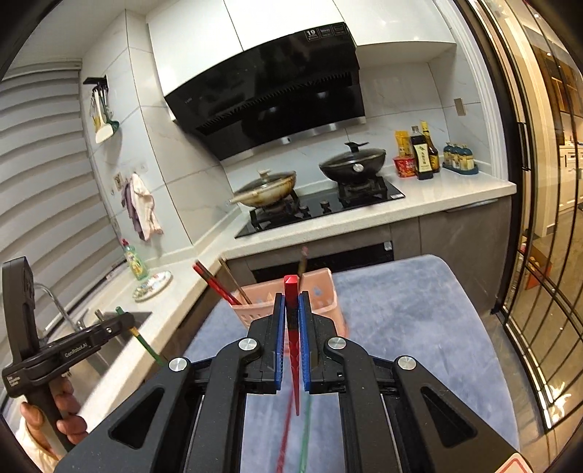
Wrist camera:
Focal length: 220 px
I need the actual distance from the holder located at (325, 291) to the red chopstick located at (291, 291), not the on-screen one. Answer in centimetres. 30.0 cm
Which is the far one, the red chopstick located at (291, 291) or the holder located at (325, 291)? The holder
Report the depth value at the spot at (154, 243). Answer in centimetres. 97.2 cm
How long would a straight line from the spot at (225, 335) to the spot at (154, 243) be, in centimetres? 71.6 cm
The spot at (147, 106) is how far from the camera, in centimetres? 71.5 cm
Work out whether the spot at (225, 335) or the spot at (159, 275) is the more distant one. The spot at (159, 275)
